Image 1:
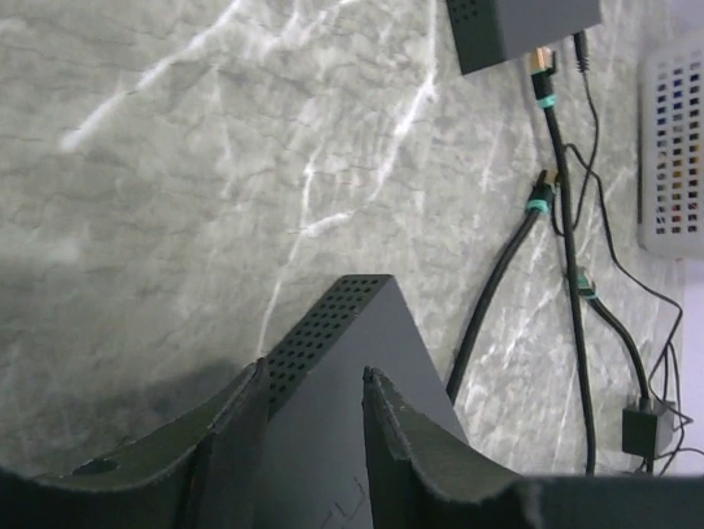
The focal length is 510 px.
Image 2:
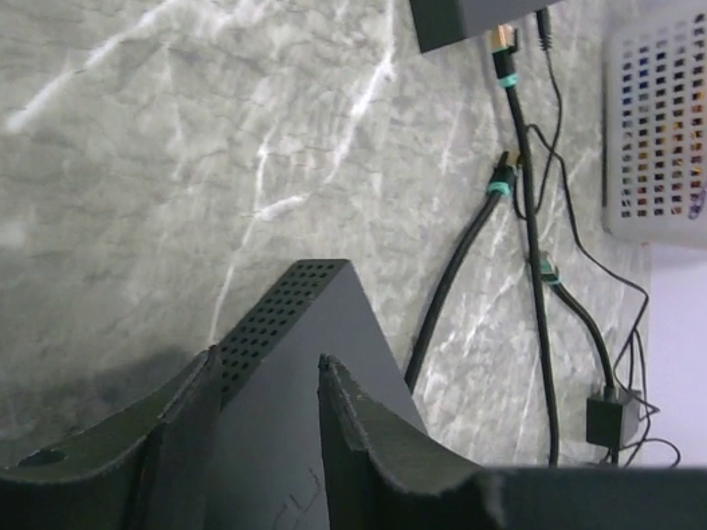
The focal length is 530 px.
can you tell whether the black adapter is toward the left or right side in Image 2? right
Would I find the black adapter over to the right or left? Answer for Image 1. right
